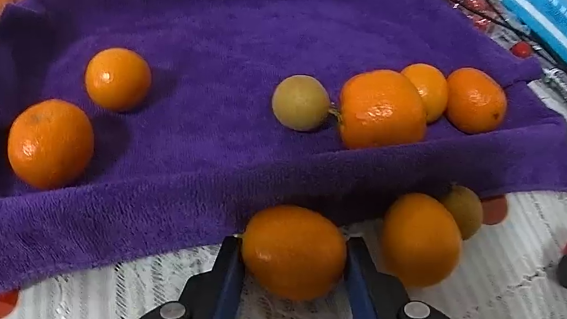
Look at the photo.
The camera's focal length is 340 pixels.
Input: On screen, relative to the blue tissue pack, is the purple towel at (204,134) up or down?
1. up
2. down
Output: 2
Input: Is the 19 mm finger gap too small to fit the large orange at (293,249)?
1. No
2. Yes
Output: 2
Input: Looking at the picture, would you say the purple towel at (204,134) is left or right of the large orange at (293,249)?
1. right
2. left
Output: 2
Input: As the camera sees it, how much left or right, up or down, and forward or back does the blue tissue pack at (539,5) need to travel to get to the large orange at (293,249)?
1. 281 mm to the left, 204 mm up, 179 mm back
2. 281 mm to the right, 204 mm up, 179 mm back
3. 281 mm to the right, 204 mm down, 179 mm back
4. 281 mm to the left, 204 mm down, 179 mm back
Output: 4
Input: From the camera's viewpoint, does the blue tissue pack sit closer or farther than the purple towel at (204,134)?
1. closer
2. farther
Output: 2
